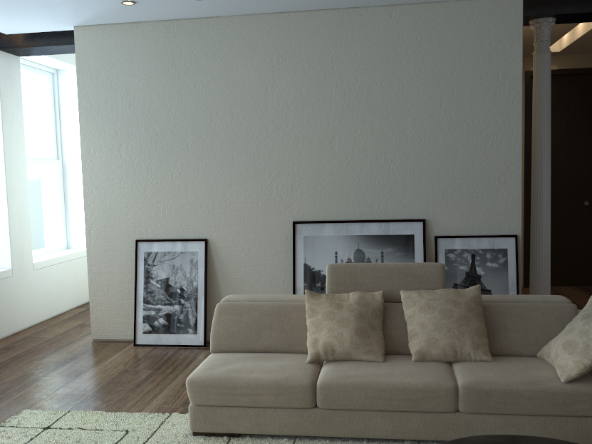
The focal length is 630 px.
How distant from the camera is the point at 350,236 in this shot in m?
5.67

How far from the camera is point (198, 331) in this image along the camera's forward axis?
581cm

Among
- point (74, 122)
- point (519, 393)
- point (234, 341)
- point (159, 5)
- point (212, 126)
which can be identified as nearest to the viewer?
point (519, 393)

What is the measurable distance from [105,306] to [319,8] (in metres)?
3.41

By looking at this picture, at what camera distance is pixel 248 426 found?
366cm

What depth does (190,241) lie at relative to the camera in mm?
5899

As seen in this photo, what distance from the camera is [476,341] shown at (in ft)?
12.6

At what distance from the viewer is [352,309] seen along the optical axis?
4.01m

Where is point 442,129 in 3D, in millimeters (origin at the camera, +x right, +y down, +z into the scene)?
(1269, -804, 5522)

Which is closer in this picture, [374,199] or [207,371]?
[207,371]

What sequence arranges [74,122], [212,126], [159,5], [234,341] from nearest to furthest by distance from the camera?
[234,341], [159,5], [212,126], [74,122]

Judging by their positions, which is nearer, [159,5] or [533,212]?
[159,5]

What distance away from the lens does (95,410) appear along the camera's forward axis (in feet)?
13.9

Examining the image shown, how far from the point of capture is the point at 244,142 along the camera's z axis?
19.0 feet

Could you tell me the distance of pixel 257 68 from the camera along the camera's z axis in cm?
571

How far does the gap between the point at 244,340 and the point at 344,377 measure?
833mm

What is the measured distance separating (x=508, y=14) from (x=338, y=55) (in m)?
1.46

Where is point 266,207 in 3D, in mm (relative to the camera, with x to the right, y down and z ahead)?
(-275, -137, 5793)

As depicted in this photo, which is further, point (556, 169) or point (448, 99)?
point (556, 169)

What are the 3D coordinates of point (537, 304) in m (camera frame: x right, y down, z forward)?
(1.54, 0.53, 4.03)

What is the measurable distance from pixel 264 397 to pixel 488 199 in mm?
2909

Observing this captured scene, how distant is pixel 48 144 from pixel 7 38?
186cm

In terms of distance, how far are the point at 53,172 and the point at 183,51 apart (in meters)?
3.16
